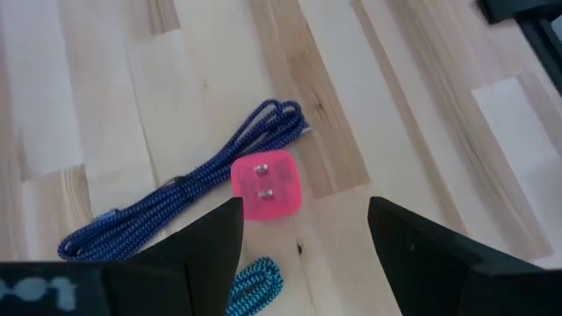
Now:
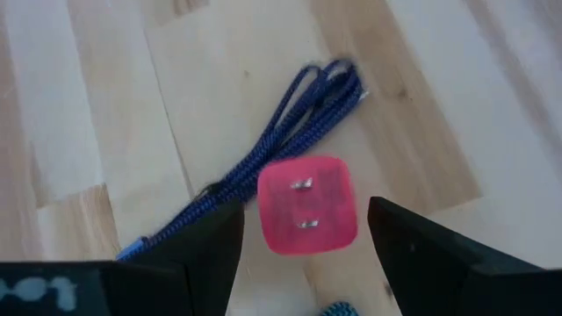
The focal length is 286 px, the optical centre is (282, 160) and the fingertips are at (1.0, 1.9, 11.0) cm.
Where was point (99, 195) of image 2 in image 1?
[77, 173]
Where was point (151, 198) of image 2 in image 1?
[122, 179]
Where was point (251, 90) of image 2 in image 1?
[211, 101]
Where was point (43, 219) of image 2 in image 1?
[26, 190]
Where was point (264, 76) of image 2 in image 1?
[222, 90]
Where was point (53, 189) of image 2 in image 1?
[36, 166]
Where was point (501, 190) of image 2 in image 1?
[384, 178]
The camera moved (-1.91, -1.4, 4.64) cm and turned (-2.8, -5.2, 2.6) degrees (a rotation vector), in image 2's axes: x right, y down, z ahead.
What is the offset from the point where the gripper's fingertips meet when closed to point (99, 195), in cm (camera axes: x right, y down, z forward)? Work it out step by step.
In image 1: (77, 173)
Lens distortion: small
Corrected for the turn = (77, 173) rotated by (2.8, 5.2, -2.6) degrees = (115, 167)
Shift in y = 167 − 195 = -28 px
Pixels from centre = 167 − 160 = 7 px
Depth = (focal length × move down − pixels from centre × move ahead) ÷ shift = (286 × (-1.4) − 7 × 4.64) ÷ (-28) = (-400.4 − 32.48) ÷ (-28) = -432.88 ÷ (-28) = 15.5 cm
Right of the camera = (x − centre x) × depth ÷ focal length = (99 − 282) × 15.5 ÷ 286 = -9.9 cm
Down from the camera = (y − centre y) × depth ÷ focal length = (195 − 160) × 15.5 ÷ 286 = 1.9 cm
From the fingertips = (right, down, depth) − fingertips = (-9.9, 1.9, 15.5) − (1.0, 1.9, 11.0) = (-10.9, 0.0, 4.5) cm
If I closed now, would that point be between the fingertips? no
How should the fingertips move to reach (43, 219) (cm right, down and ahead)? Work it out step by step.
In image 1: (26, 190)
Lens distortion: small
Corrected for the turn = (26, 190) rotated by (2.8, 5.2, -2.6) degrees = (72, 184)
Shift in y = 184 − 219 = -35 px
Pixels from centre = 184 − 160 = 24 px
Depth = (focal length × move down − pixels from centre × move ahead) ÷ shift = (286 × (-1.4) − 24 × 4.64) ÷ (-35) = (-400.4 − 111.36) ÷ (-35) = -511.76 ÷ (-35) = 14.6 cm
Right of the camera ≈ -12.4 cm
Down from the camera ≈ 3.0 cm
From the fingertips = (right, down, depth) − fingertips = (-12.4, 3.0, 14.6) − (1.0, 1.9, 11.0) = (-13.4, 1.1, 3.6) cm
If I closed now, would that point be between the fingertips? no
